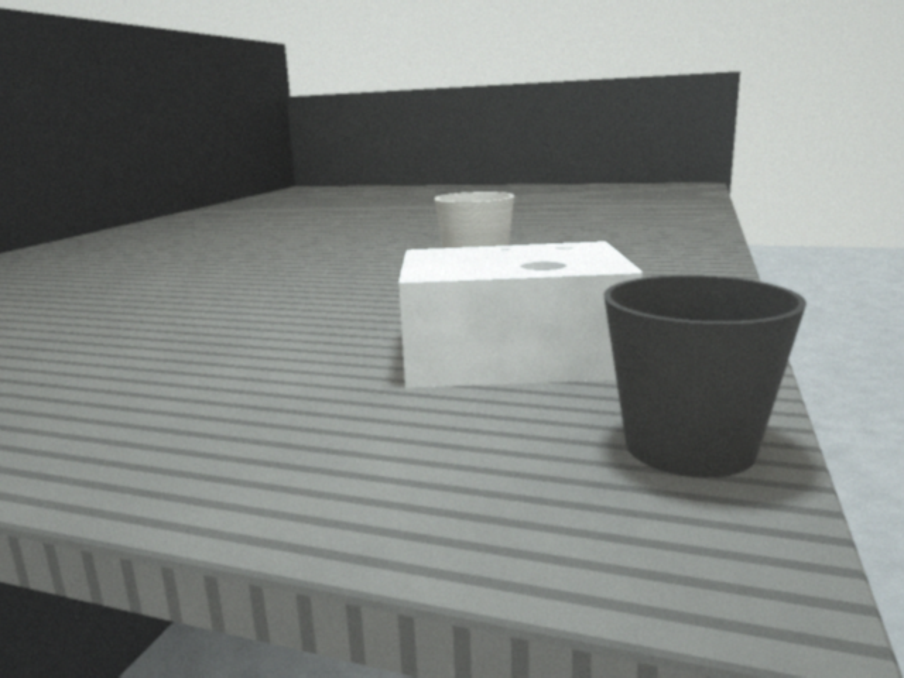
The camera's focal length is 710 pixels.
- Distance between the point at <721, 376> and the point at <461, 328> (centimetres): 17
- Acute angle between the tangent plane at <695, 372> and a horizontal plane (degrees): 80
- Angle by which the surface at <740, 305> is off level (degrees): 80
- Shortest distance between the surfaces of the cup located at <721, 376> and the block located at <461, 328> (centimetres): 5
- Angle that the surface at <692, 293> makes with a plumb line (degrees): 10
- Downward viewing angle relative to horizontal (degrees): 18
